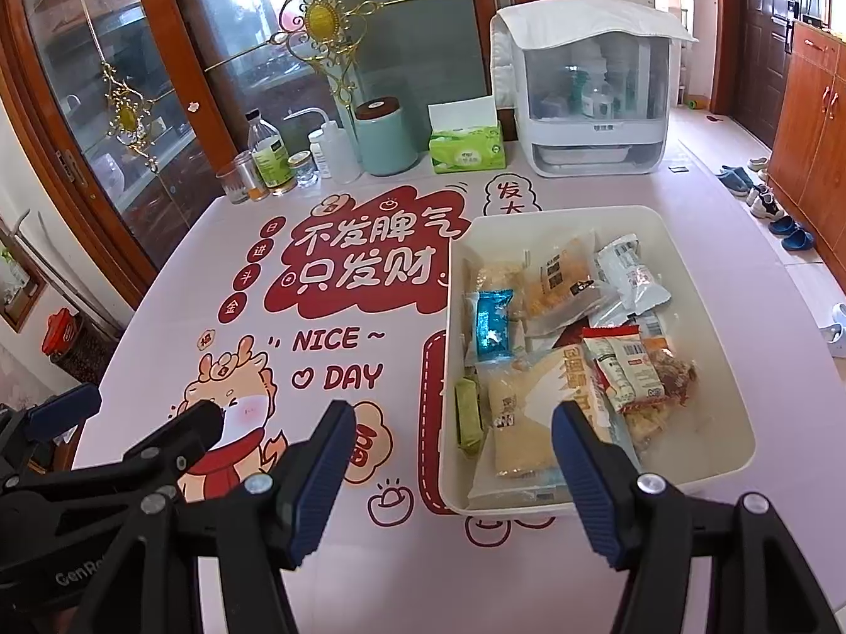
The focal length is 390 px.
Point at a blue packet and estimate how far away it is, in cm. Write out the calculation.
Location: (493, 324)
Edge pixels: (492, 360), (494, 290)
Apparent span = sqrt((494 - 492)^2 + (360 - 290)^2) = 70 px
Real span: about 7.2 cm
Distance from the camera = focal length * real span / apparent span = 390 * 7.2 / 70 = 40.1 cm
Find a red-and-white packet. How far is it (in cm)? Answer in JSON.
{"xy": [626, 371], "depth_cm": 29.4}
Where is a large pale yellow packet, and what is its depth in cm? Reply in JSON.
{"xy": [518, 421], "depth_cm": 28.5}
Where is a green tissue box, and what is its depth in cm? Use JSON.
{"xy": [468, 151], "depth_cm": 63.2}
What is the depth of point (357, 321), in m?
0.472
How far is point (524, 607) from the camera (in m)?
0.240
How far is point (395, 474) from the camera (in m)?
0.338
